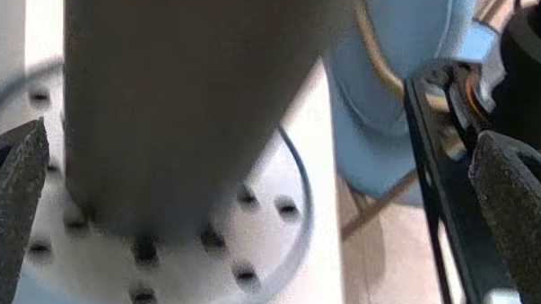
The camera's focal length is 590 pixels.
Checking: how far is point x=188, y=110 from my camera right now?
Answer:
134 millimetres.
Check: point x=3, y=108 nearer than 380 millimetres to camera?
Answer:
Yep.
Camera distance of the cup seen at x=191, y=32?
Answer:
118 millimetres.
depth check: point x=524, y=205 beyond point x=215, y=178?
Answer:
Nope.
Is point x=504, y=159 set back farther from the camera than point x=196, y=169?
Answer:
Nope.
how far is point x=188, y=110 from the cup seen at x=191, y=32 in real life
Answer:
22 millimetres.
